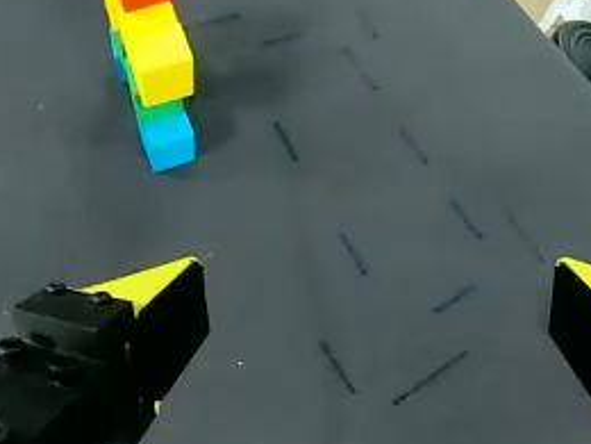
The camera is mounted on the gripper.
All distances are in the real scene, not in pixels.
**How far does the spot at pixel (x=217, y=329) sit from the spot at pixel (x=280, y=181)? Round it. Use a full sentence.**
The spot at pixel (x=280, y=181) and the spot at pixel (x=217, y=329) sit about 10 centimeters from each other.

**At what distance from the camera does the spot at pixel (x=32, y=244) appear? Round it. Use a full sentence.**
The range from the camera to the spot at pixel (x=32, y=244) is 27 centimeters.

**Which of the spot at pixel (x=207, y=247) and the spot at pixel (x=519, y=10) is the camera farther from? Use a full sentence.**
Of the spot at pixel (x=207, y=247) and the spot at pixel (x=519, y=10), the one farther from the camera is the spot at pixel (x=519, y=10).

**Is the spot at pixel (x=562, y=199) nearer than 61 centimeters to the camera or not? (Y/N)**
Y

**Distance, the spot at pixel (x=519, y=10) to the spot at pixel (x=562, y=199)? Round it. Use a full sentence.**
The real-world distance between the spot at pixel (x=519, y=10) and the spot at pixel (x=562, y=199) is approximately 22 centimeters.

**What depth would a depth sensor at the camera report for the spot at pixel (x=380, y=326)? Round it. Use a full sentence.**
The depth of the spot at pixel (x=380, y=326) is 28 centimeters.

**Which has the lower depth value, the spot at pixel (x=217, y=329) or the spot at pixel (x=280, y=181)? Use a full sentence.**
Of the spot at pixel (x=217, y=329) and the spot at pixel (x=280, y=181), the shallower in depth is the spot at pixel (x=217, y=329).

